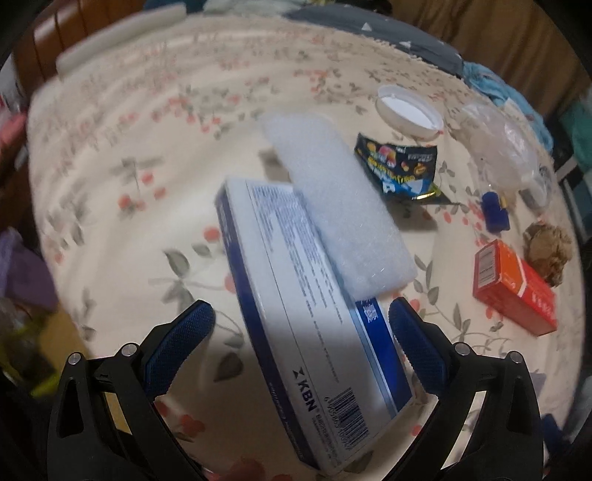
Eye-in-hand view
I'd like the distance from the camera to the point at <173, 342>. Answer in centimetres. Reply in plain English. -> The point at <173, 342> sits 7.8 centimetres from the camera.
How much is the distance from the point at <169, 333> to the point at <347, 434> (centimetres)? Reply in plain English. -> The distance from the point at <169, 333> to the point at <347, 434> is 8.8 centimetres.
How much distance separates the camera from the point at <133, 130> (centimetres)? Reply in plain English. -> Looking through the camera, the point at <133, 130> is about 17.3 centimetres away.
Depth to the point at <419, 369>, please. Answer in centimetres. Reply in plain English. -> The z-distance from the camera to the point at <419, 369> is 7.2 centimetres.
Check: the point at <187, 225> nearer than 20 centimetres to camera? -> Yes.
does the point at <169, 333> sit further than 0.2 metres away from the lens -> No.
